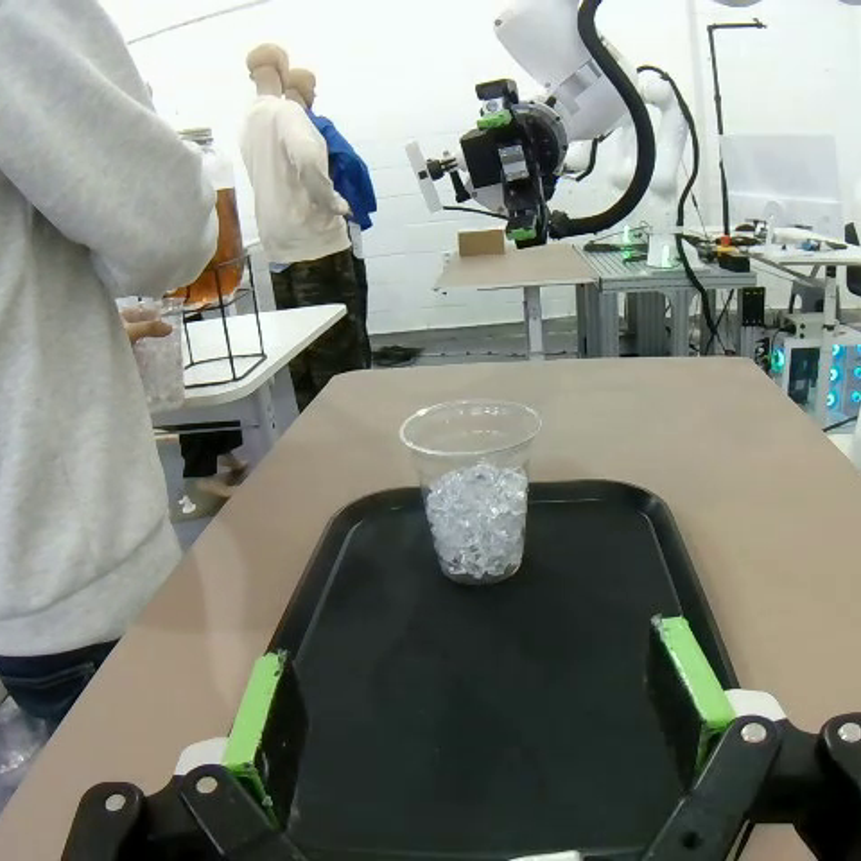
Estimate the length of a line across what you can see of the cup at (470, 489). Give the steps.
True span ≈ 12.7 cm
Edge pixels: (470, 400), (470, 583)
Apparent span = 583 - 400 = 183 px
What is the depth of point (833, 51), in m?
3.293
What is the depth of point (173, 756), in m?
0.306
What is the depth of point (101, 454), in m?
0.446
